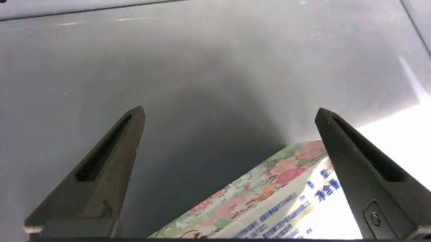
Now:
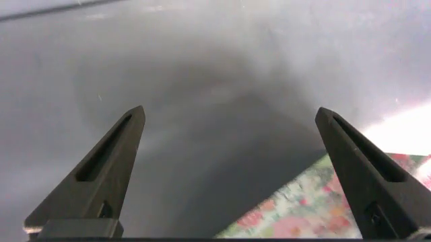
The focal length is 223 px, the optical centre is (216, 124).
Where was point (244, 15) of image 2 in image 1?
[201, 24]
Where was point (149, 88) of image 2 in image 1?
[114, 81]
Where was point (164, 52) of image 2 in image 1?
[129, 51]
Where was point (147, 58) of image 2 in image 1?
[113, 56]
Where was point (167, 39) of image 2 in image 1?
[132, 41]
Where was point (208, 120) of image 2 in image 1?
[166, 110]
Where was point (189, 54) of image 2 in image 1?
[151, 54]
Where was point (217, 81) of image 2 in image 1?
[175, 77]
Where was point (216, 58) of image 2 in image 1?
[175, 58]
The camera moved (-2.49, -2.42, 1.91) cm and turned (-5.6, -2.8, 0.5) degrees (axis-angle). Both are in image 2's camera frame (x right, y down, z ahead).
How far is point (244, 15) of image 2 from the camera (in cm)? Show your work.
Same point in image 1: (201, 24)
Lens distortion: small
Corrected for the turn = (201, 24) rotated by (5.6, 2.8, -0.5) degrees = (210, -3)
Parallax in x = 210 - 244 = -34 px
Pixels from centre = 210 - 216 = -6 px
Depth = (focal length × move right - pixels from centre × move ahead) / parallax = (223 × (-2.49) - (-6) × 1.91) / (-34) = (-555.27 - (-11.46)) / (-34) = -543.81 / (-34) = 16.0 cm
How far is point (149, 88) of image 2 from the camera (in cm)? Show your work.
Same point in image 1: (114, 81)
Lens distortion: small
Corrected for the turn = (114, 81) rotated by (5.6, 2.8, -0.5) degrees = (124, 60)
Parallax in y = 60 - 88 = -28 px
Pixels from centre = 60 - 124 = -64 px
Depth = (focal length × move down - pixels from centre × move ahead) / parallax = (223 × (-2.42) - (-64) × 1.91) / (-28) = (-539.66 - (-122.24)) / (-28) = -417.42 / (-28) = 14.9 cm
